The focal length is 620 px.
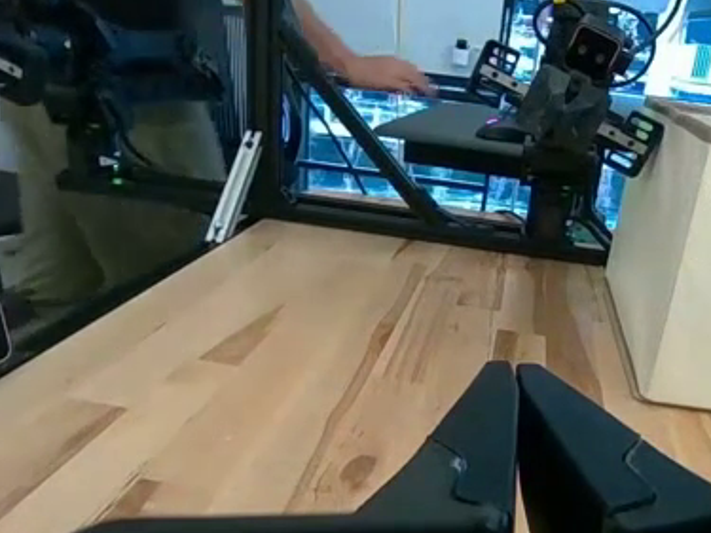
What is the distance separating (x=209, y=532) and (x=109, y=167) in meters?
0.954

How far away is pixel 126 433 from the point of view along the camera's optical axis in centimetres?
39.7

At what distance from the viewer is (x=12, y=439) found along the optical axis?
391 mm

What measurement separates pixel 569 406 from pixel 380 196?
81.2cm

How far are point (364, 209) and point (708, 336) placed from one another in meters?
0.510

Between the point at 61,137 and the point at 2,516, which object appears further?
the point at 61,137

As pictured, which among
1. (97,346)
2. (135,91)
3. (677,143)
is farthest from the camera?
(135,91)

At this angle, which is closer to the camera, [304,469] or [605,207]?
[304,469]

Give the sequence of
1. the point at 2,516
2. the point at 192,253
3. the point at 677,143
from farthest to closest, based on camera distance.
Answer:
the point at 192,253
the point at 677,143
the point at 2,516

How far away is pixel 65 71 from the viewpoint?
0.825 m

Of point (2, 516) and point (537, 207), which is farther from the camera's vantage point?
point (537, 207)

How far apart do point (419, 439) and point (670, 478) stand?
34.6cm

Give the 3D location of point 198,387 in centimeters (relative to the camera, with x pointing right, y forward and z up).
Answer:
(-10.5, 44.7, -8.4)

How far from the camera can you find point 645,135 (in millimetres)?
522

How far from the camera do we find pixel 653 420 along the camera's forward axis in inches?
16.44

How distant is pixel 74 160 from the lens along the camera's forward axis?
91.5 centimetres

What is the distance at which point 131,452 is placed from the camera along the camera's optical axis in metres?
0.380

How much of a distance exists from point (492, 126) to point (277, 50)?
0.574 metres

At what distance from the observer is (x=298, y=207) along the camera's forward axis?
2.711ft

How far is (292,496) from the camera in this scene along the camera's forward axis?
1.137 ft

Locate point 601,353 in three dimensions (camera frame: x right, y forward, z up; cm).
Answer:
(21.7, 51.3, -7.7)

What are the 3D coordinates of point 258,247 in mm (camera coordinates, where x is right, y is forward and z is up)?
(-104, 725, 21)

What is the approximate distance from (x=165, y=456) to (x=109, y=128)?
63.0cm
